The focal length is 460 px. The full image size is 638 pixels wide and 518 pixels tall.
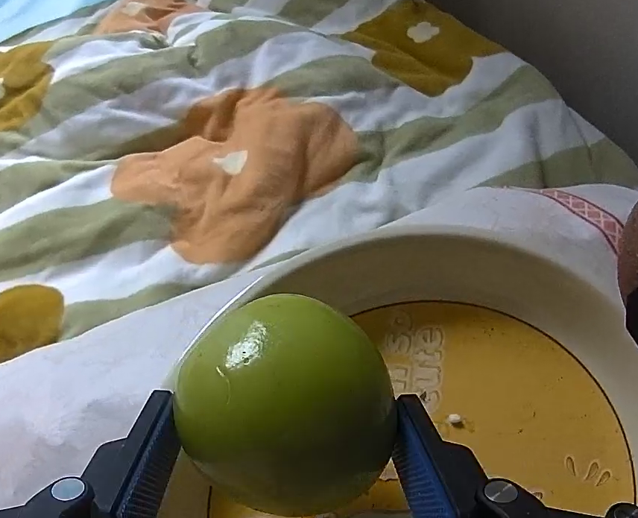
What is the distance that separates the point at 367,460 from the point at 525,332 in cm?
10.8

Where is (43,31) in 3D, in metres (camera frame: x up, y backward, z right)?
(0.518, -0.789, -0.595)

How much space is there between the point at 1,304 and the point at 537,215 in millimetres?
487

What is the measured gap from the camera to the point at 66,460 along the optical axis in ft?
0.494

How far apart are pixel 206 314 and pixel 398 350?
3.56 inches

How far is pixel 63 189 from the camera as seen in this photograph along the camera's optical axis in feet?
1.562

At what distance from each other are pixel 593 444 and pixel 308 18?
0.779 m

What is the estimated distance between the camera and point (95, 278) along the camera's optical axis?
1.366 ft

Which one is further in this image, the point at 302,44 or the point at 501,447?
the point at 302,44

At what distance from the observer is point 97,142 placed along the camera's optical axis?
20.97 inches

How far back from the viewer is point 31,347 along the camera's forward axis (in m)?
0.376

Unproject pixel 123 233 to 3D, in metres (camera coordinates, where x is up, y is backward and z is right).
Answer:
(0.028, -0.444, -0.202)

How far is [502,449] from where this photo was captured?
0.484 ft

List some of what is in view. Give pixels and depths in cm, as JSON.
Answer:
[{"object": "green round fruit", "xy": [280, 403], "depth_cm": 8.8}, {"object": "plate", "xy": [498, 254], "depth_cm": 16.8}]

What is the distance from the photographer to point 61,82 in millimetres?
546

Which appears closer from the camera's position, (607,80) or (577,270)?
(577,270)

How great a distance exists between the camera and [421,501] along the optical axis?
0.084m

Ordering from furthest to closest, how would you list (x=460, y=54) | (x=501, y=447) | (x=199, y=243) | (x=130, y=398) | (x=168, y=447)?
1. (x=460, y=54)
2. (x=199, y=243)
3. (x=130, y=398)
4. (x=501, y=447)
5. (x=168, y=447)
